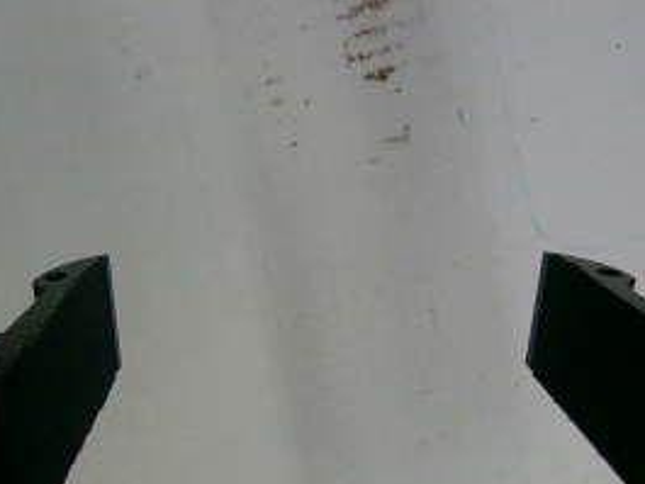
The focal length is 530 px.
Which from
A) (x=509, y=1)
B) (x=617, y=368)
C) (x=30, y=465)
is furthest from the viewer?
(x=509, y=1)

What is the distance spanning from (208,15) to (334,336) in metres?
0.17

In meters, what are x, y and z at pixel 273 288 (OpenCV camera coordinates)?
(-0.026, 0.024, 0.272)

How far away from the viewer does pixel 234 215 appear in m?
0.27

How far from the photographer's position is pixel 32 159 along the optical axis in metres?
0.25

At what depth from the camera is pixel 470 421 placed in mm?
295

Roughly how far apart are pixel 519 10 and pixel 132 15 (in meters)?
0.20

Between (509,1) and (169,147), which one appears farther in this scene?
(509,1)

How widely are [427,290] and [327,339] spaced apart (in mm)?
59

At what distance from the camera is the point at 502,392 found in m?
0.30

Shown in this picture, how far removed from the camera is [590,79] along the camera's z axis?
0.29m

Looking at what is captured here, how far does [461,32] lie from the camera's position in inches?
11.07

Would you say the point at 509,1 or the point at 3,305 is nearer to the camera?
the point at 3,305

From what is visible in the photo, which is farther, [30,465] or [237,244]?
[237,244]

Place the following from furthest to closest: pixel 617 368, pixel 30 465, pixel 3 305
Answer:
1. pixel 3 305
2. pixel 617 368
3. pixel 30 465

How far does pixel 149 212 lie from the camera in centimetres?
25.9

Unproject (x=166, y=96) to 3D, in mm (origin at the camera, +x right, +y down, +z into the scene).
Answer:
(-77, -73, 257)

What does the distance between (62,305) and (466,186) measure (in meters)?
0.24

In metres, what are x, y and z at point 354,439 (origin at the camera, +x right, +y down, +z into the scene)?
(0.016, 0.106, 0.284)

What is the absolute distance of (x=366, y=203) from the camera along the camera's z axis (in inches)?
10.93

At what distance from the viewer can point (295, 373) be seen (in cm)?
27.7

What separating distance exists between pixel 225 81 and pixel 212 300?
11.0cm

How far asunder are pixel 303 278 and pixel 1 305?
0.15 metres
